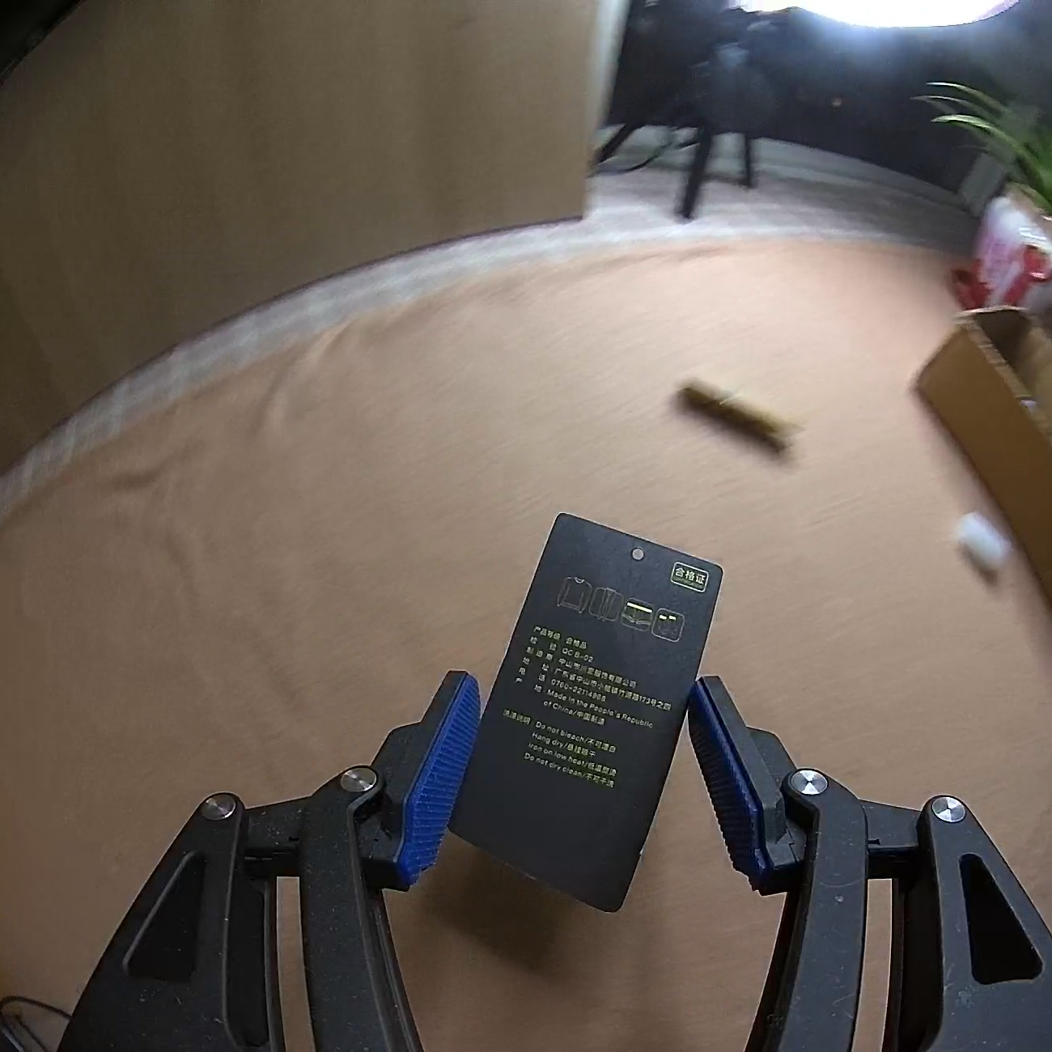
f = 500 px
The estimated width of the black clothing tag is 4.7 cm.
The range from the camera to the black clothing tag is 11.9 cm.
